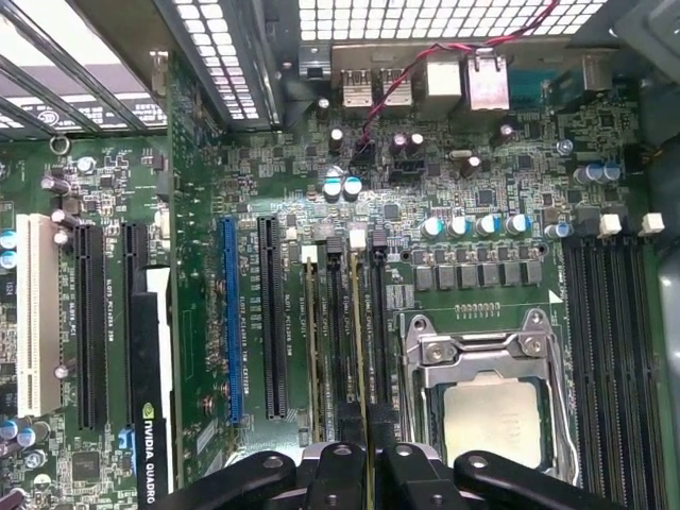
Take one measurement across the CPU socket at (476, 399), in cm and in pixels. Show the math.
Physical size ≈ 7.5 cm
Endpoints: (403, 403), (564, 395)
Size in pixels = √((564 − 403)² + (403 − 395)²) = 161 px
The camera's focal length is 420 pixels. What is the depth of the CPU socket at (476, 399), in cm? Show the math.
Depth = focal length × physical size ÷ size in pixels = 420 × 7.5 ÷ 161 = 19.6 cm
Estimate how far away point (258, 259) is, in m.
0.193
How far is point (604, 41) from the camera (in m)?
0.175
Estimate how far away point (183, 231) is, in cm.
13.1
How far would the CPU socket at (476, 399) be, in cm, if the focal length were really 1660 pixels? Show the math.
Depth = focal length × physical size ÷ size in pixels = 1660 × 7.5 ÷ 161 = 77.3 cm
